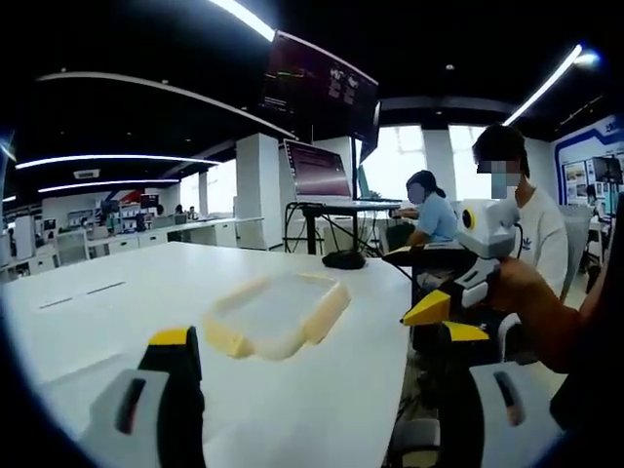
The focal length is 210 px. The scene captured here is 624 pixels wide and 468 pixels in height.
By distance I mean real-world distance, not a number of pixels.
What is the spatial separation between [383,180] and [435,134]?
1.72 m

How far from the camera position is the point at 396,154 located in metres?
4.18

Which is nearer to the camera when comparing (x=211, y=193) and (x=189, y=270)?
(x=189, y=270)

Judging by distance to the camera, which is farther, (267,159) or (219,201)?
(219,201)

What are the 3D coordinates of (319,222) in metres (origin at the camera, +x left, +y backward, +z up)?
(-0.024, -2.109, 0.102)

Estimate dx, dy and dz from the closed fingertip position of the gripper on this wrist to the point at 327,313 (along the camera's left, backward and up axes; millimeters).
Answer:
(-15, -114, -48)

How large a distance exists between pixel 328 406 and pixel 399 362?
0.257 ft

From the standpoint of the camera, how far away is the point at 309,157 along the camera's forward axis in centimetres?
77.9

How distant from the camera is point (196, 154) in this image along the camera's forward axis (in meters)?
4.58

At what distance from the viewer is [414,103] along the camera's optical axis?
9.716 ft

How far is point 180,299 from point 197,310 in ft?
0.21

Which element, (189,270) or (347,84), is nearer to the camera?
(189,270)

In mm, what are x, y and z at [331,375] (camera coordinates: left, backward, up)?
(-13, -145, -122)

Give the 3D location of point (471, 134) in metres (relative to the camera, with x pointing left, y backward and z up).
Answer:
(-3.546, -3.315, 2.265)

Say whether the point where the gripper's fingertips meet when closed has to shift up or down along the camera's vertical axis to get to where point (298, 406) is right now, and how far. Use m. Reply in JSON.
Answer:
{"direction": "down", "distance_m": 0.077}

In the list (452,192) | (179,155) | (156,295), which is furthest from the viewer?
(179,155)

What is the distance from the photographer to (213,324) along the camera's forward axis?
7.99 inches

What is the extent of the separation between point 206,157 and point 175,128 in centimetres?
175.8

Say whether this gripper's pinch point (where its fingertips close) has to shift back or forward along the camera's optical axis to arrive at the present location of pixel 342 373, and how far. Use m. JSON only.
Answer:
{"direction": "forward", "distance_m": 0.022}

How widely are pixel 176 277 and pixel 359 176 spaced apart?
128.3cm

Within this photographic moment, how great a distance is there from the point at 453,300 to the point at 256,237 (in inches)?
163.73

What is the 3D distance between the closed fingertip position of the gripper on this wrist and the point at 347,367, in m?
0.08

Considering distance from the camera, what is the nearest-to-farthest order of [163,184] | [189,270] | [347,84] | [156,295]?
[156,295], [189,270], [347,84], [163,184]

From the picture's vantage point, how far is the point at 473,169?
345.6cm

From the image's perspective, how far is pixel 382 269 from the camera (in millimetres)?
419

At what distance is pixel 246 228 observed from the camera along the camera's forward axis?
4161 mm

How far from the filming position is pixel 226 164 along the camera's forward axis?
16.449 feet
